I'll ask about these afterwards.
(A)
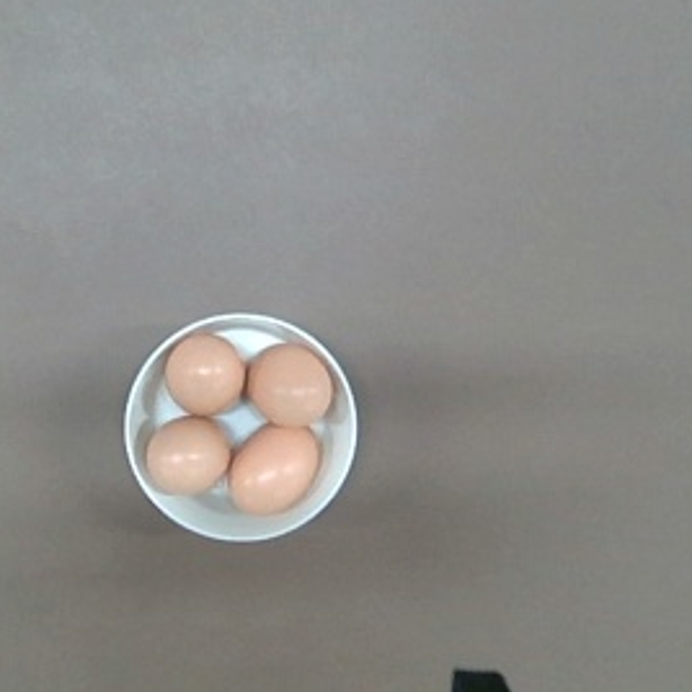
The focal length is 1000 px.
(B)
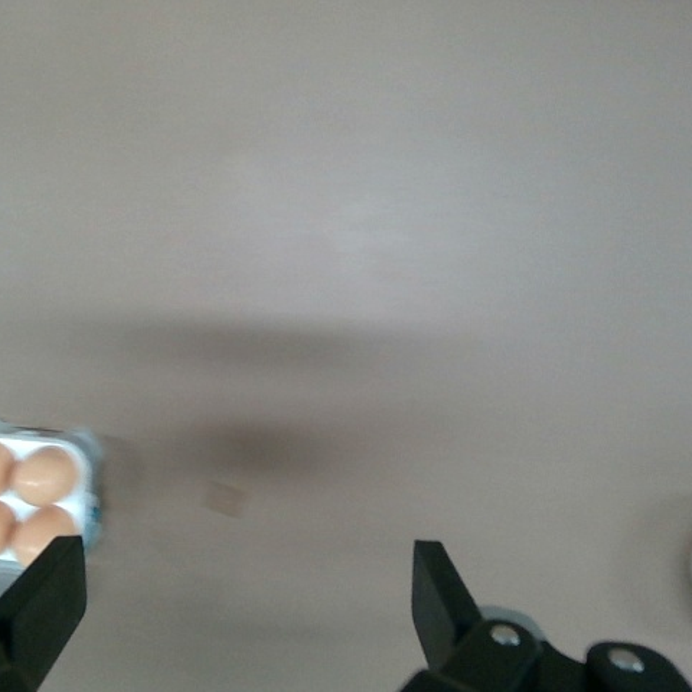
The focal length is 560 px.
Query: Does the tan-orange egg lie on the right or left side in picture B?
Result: left
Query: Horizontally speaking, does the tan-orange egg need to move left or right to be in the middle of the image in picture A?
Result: right
